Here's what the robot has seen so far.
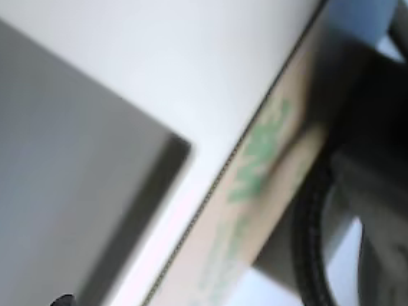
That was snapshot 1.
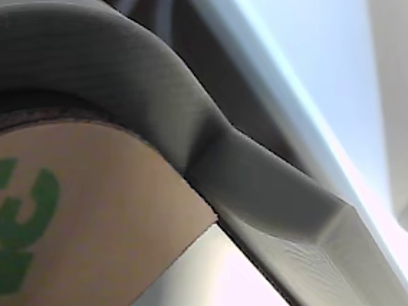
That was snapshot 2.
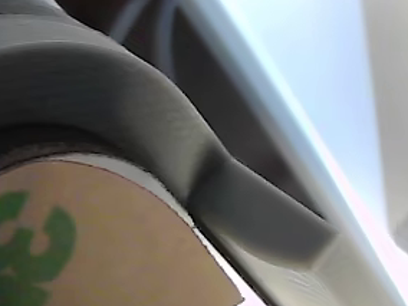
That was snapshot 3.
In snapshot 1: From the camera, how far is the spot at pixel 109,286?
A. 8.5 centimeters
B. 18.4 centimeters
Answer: B
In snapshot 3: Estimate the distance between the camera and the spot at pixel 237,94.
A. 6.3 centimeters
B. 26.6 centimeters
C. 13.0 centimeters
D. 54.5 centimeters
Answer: B
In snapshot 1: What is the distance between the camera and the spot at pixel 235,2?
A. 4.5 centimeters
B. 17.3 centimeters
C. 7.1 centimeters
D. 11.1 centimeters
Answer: B
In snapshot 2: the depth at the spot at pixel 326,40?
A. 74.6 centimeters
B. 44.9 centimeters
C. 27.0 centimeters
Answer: C
